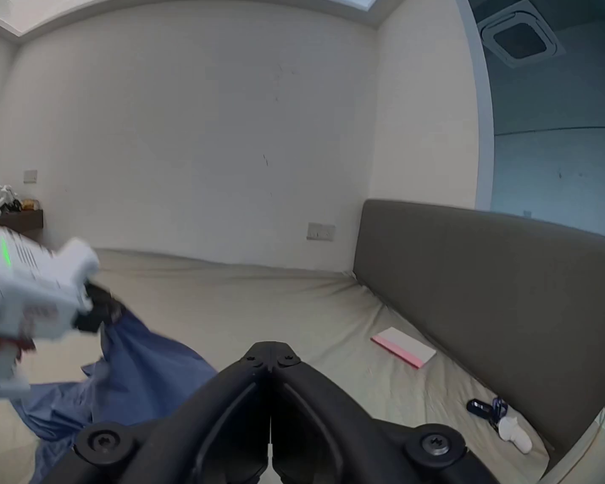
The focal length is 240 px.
How far is the spot at (451, 114) from where the picture was taken (centimetres)?
=> 82.5 cm
I need to know: is the spot at (325, 205) over 300 cm from the camera? Reply YES or NO.
=> NO
Out of the spot at (145, 149) and the spot at (422, 305), which is closer in?
=> the spot at (422, 305)
